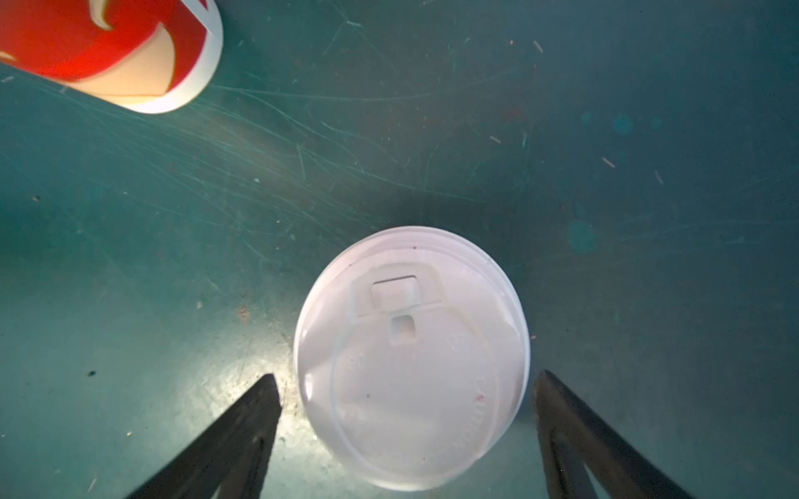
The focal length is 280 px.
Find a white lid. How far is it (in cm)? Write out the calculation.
Position in the image: (412, 344)
Opposite edges: (318, 436), (503, 273)
Apparent span = √((503 − 318)² + (436 − 273)²) = 247 px
True span ≈ 8.7 cm
Distance = focal length × true span / apparent span = 280 × 8.7 / 247 = 9.9 cm
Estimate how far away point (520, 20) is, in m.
0.120
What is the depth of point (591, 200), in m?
0.118
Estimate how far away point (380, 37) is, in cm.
12.1
